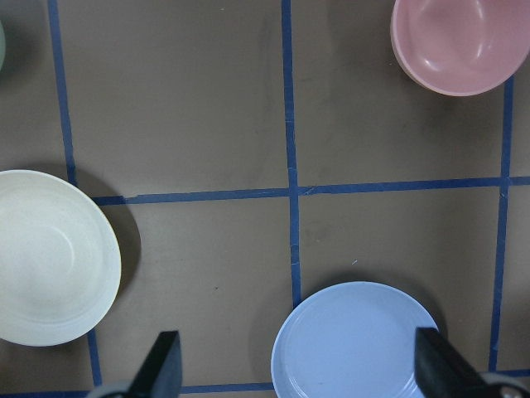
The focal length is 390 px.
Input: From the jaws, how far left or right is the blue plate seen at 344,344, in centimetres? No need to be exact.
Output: About 8cm right, I think.
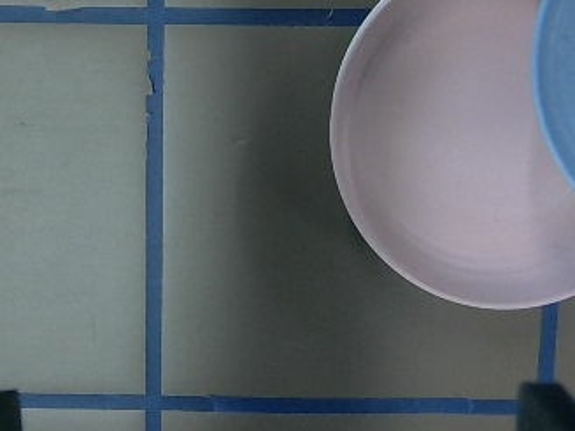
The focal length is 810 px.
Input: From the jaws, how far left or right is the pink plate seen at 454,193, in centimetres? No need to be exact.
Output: About 13cm right, I think.
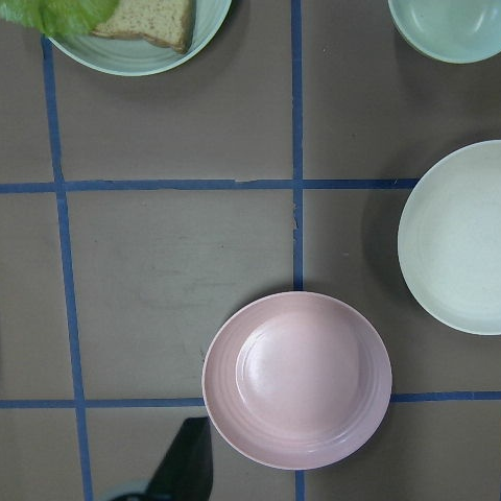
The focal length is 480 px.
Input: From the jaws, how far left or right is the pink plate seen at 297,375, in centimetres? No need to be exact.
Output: About 4cm left, I think.
